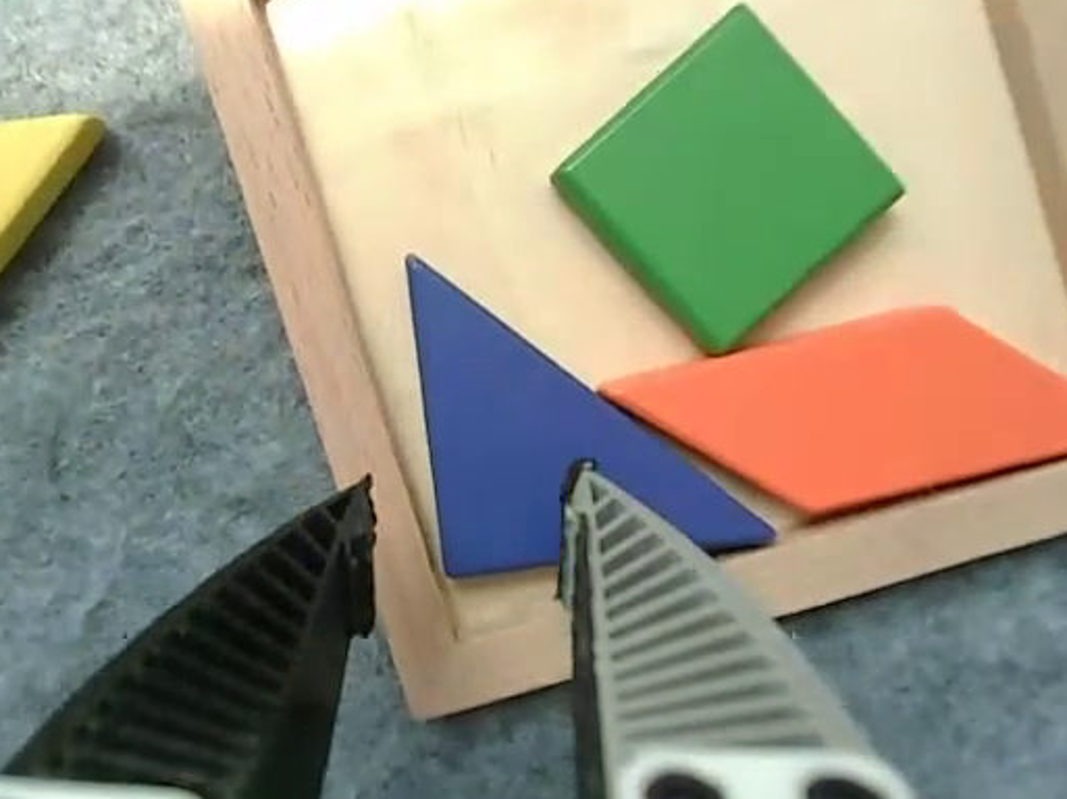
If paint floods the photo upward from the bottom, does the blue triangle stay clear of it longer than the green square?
no
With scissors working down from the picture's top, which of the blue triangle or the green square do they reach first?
the green square
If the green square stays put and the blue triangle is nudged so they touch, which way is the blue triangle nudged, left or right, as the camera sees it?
right
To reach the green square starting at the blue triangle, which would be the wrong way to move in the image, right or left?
left
